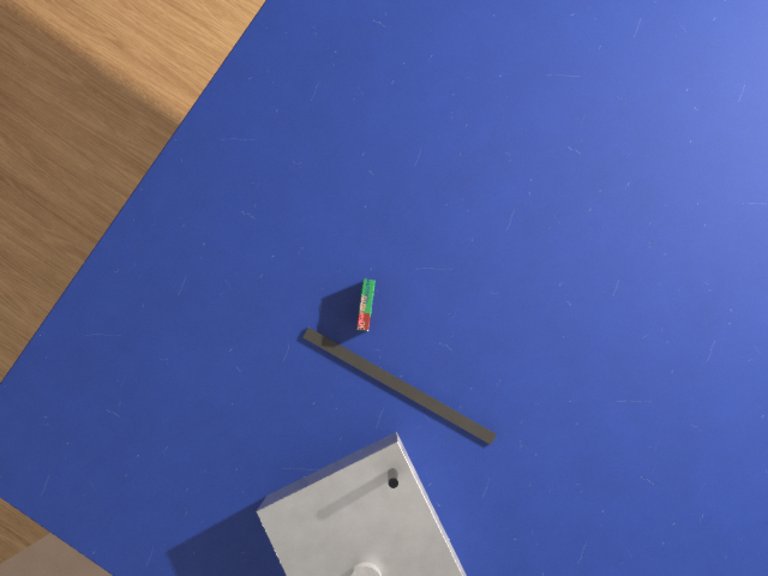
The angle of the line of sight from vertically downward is 3°.
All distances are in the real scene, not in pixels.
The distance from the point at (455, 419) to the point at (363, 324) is 144 mm.
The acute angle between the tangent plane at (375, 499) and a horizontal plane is 0°.
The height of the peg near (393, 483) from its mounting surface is 42 mm.
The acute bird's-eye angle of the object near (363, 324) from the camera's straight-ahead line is 8°.
